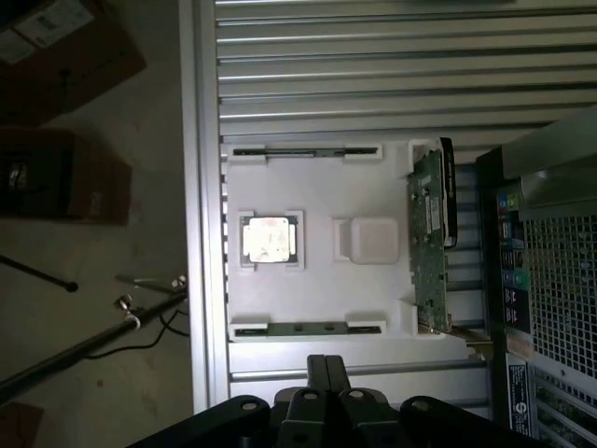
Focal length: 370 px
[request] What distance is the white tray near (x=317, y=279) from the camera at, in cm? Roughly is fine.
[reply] Maybe 36 centimeters.
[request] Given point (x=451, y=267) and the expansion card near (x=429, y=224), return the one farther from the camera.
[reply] Point (x=451, y=267) is the more distant one.
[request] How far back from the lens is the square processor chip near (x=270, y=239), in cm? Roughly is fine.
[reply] I'd estimate 35 centimeters.
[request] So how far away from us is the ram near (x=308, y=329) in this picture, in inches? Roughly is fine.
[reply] Estimated at 14 inches.
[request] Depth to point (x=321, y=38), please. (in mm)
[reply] The camera is 379 millimeters from point (x=321, y=38).
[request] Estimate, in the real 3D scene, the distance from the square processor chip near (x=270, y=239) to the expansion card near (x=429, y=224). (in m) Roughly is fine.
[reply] approx 0.14 meters
